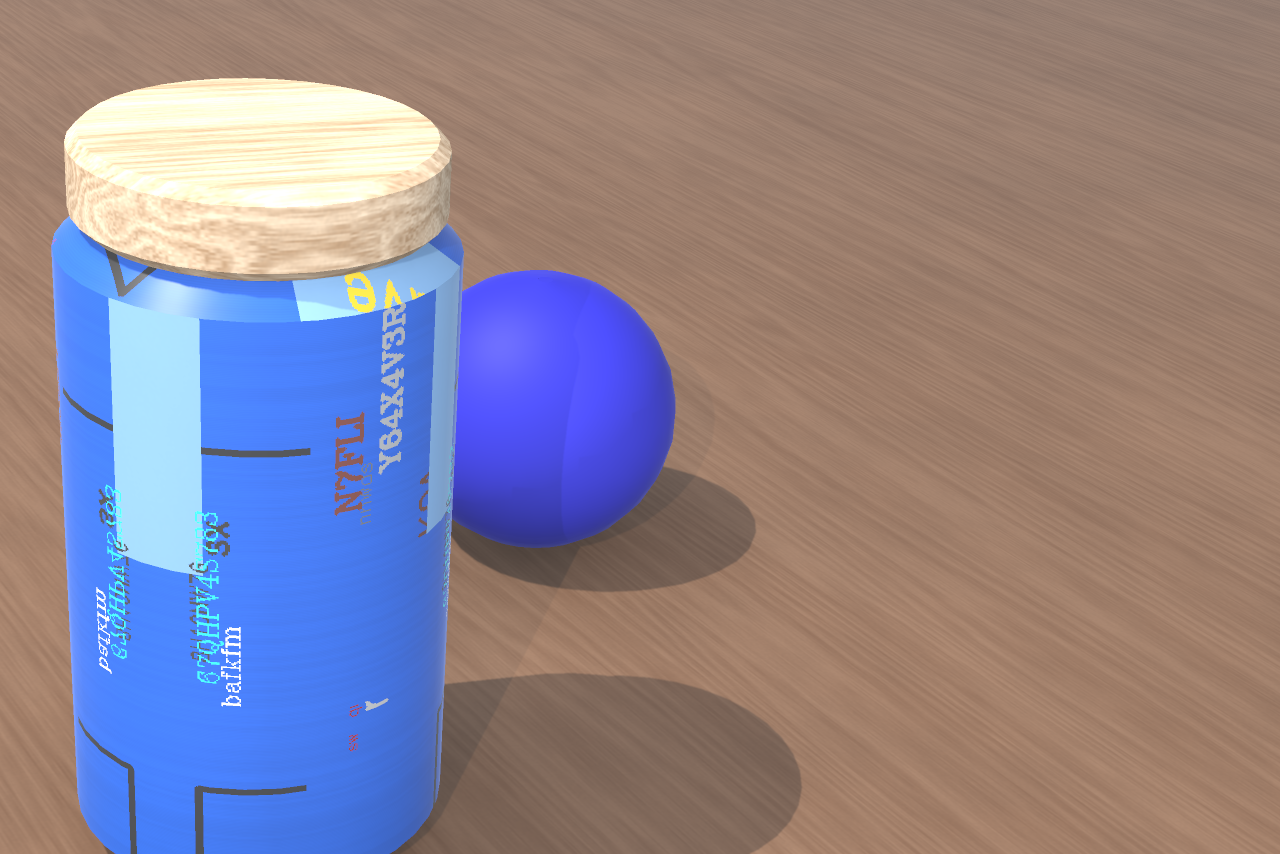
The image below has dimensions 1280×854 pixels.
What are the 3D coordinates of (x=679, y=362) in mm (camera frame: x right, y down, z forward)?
(12, -19, 607)

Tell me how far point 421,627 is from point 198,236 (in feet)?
0.285

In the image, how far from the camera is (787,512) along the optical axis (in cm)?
52.6

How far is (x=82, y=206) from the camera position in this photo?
32.6cm

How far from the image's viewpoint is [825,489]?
54.0 cm

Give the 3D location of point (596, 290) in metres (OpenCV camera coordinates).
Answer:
(-0.010, -0.032, 0.481)

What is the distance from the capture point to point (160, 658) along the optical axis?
34.7cm

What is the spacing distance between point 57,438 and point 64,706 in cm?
12.5

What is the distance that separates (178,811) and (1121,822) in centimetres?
18.8

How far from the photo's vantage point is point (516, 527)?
474 millimetres

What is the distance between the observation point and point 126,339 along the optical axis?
0.324 metres

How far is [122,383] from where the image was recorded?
32.8 centimetres

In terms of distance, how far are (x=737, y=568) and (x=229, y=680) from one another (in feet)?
0.584

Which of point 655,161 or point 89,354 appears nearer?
point 89,354

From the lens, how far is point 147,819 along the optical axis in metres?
0.363

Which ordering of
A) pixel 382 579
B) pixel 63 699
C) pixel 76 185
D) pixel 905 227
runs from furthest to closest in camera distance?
pixel 905 227 → pixel 63 699 → pixel 382 579 → pixel 76 185

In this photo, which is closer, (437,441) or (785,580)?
(437,441)
